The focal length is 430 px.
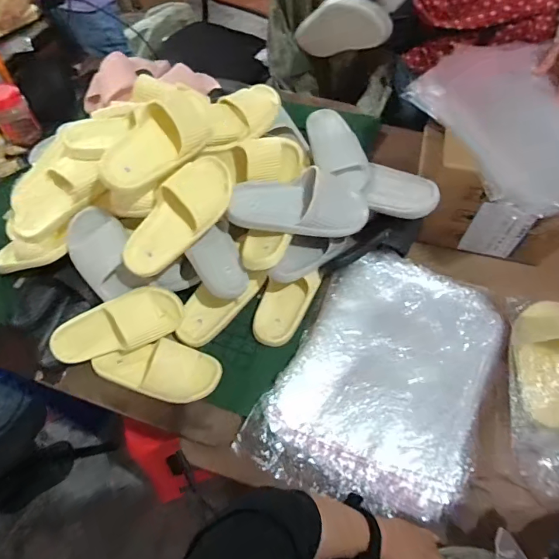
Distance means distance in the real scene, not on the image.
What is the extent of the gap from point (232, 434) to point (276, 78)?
1063 millimetres

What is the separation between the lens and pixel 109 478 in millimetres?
1213

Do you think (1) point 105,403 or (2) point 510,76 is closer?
(1) point 105,403

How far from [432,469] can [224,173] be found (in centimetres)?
61.0

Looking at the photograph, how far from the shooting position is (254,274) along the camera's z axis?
2.824 feet

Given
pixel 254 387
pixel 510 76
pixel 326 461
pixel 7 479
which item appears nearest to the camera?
pixel 326 461

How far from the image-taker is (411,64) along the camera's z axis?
112.2cm

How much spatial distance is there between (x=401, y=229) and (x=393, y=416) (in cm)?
35.6

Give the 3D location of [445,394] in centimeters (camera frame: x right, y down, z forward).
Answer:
(29.5, 20.4, 76.2)

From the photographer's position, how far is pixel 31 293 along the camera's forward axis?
0.876 metres

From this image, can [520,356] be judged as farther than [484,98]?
No

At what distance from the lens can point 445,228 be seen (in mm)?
922

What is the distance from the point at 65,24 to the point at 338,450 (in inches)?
52.75

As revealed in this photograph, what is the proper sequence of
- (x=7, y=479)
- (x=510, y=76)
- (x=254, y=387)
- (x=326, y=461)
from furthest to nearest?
1. (x=7, y=479)
2. (x=510, y=76)
3. (x=254, y=387)
4. (x=326, y=461)

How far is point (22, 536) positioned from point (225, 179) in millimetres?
1057

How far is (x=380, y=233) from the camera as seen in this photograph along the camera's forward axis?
85.9 cm

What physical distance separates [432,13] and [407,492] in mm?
1036

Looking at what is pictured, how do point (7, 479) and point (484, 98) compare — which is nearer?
point (484, 98)

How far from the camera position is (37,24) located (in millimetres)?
1227

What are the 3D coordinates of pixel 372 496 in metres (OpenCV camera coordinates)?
(0.151, 0.351, 0.693)

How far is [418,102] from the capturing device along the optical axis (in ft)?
2.904

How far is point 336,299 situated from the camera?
86.6 centimetres

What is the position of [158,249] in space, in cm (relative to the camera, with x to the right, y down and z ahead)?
(-20.8, -5.1, 73.9)
